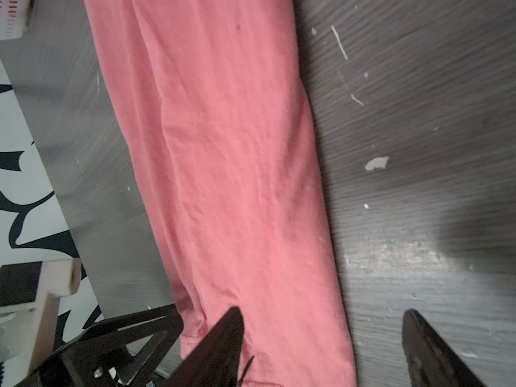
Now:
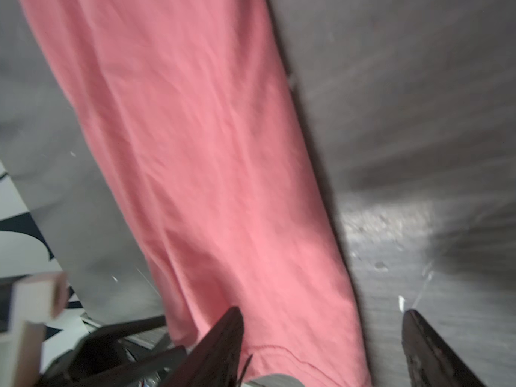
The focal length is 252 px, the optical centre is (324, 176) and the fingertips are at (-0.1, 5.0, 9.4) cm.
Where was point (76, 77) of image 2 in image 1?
[134, 122]
